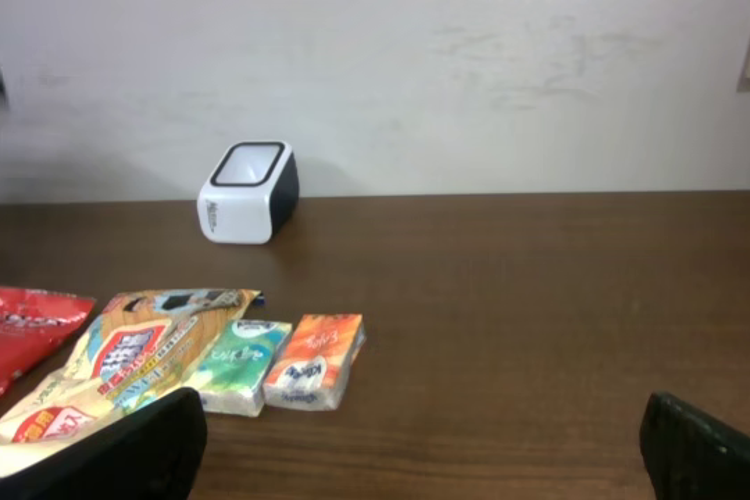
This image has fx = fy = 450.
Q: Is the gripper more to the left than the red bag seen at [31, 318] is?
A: No.
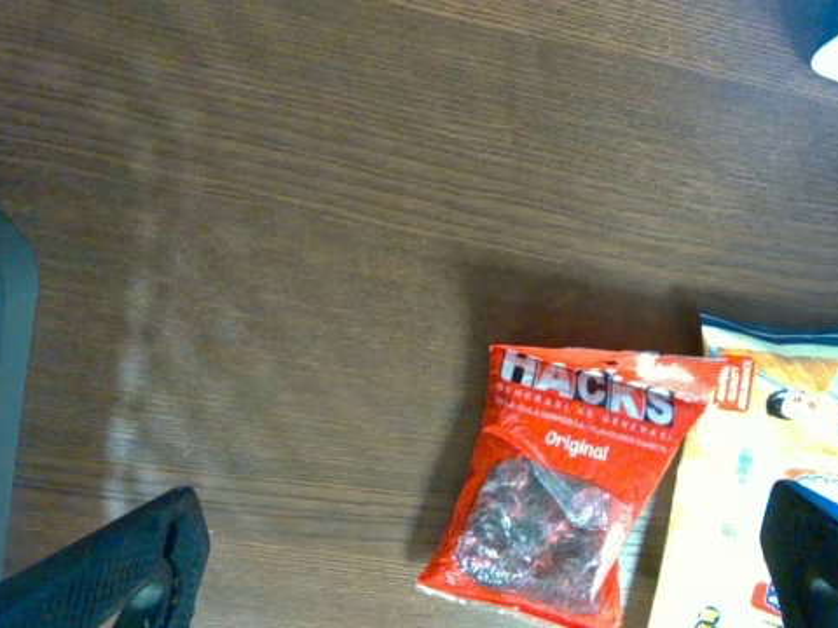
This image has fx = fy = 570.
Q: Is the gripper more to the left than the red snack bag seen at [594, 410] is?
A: Yes.
